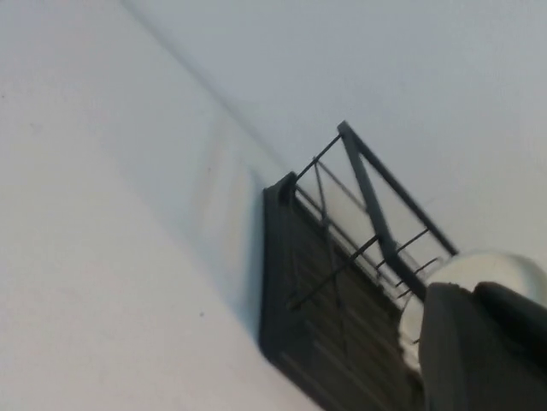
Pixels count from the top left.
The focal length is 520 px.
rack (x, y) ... (x=282, y=282)
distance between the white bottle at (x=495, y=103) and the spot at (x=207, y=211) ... Not visible.
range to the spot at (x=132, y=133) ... 47.3 centimetres.
